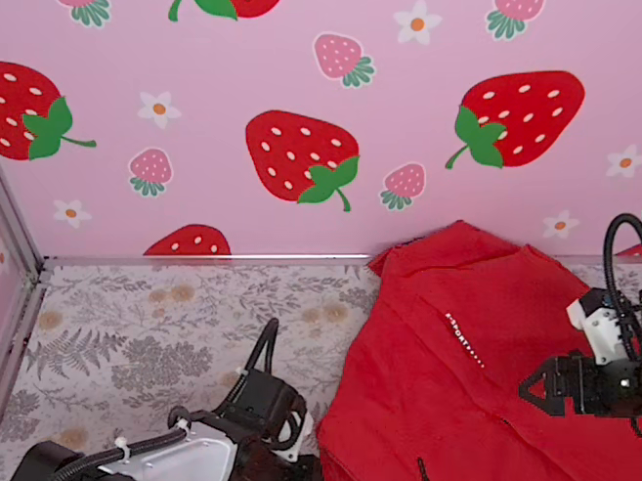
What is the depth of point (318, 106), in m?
1.047
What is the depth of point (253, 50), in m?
0.972
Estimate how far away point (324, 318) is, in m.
1.151
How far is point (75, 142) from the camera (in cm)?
108.7
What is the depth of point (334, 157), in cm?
111.0
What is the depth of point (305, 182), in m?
1.153
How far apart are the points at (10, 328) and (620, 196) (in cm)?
103.9
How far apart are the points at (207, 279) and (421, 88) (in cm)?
46.7
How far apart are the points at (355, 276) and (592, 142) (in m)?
0.428
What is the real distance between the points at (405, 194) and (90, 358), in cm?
56.6
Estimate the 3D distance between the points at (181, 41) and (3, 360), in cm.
58.1
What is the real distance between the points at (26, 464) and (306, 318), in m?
0.677
